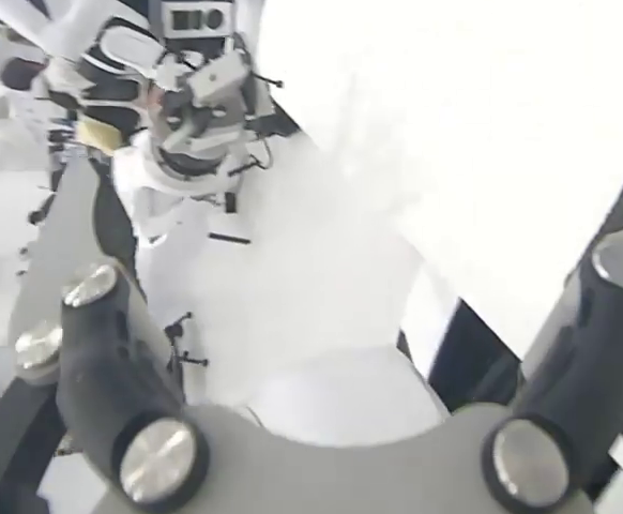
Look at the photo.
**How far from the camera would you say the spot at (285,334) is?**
Maybe 2645 mm.

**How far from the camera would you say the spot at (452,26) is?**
Maybe 345 mm.

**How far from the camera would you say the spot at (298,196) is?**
Maybe 2200 mm.

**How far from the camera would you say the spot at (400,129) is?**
Maybe 429 mm.

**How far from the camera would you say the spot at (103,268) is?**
Maybe 91 mm.

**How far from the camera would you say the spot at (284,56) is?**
Maybe 636 mm.

